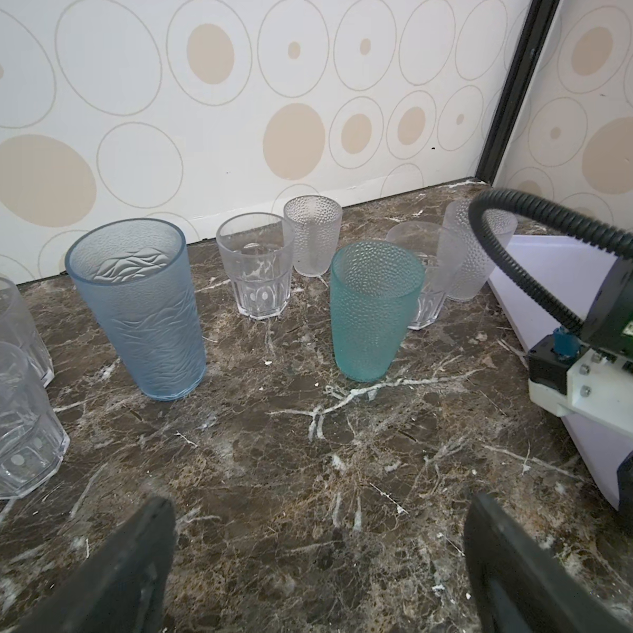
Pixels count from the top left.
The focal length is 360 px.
Query: Towing the tall blue tumbler at [128, 267] and the frosted tumbler at [312, 212] away from the lens together, is the tall blue tumbler at [128, 267] the trailing one?
Result: Yes
Query: If the tall blue tumbler at [128, 267] is towed to the right on screen, is it being pulled toward the frosted tumbler at [312, 212]?
Result: Yes
Query: With two side-by-side cameras at this spot, which would have the bigger pixel offset between views: the frosted tumbler at [312, 212] or the tall blue tumbler at [128, 267]?
Result: The tall blue tumbler
Query: From the camera's viewpoint, would 'go right of the tall blue tumbler at [128, 267]' be a good hint for finding the frosted tumbler at [312, 212]?
Result: Yes
